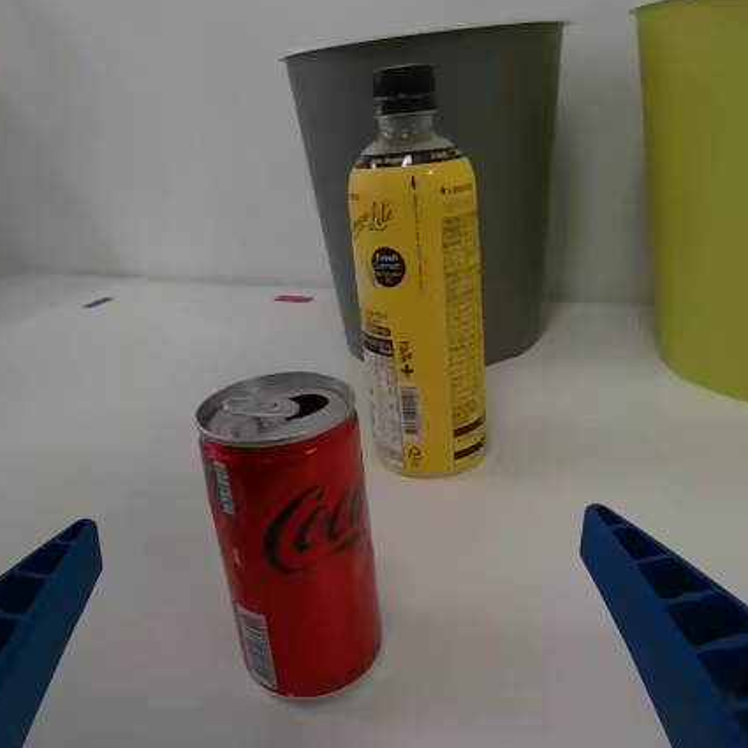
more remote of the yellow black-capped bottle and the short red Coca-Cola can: The yellow black-capped bottle.
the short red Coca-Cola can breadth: 5.0 centimetres.
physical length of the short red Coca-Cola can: 11.3 centimetres.
